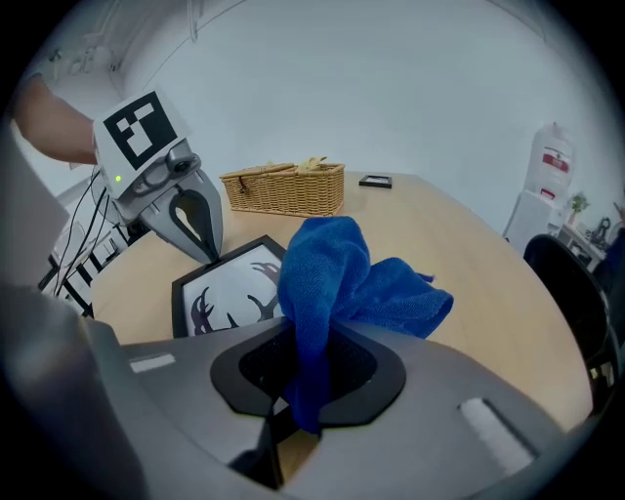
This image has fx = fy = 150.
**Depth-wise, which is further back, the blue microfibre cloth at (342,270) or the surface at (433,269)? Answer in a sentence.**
For the blue microfibre cloth at (342,270) versus the surface at (433,269), the deeper object is the surface at (433,269).

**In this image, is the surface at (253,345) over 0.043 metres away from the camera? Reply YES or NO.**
YES

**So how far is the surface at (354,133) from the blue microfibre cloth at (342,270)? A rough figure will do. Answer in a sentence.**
The blue microfibre cloth at (342,270) lies at a distance from the surface at (354,133) of about 86 centimetres.

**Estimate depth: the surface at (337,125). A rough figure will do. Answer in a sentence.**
The estimated depth of the surface at (337,125) from the camera is 66 centimetres.

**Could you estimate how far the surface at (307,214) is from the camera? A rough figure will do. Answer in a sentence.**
The camera is separated from the surface at (307,214) by 29 centimetres.

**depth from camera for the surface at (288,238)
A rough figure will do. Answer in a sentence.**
The range from the camera to the surface at (288,238) is 23 centimetres.

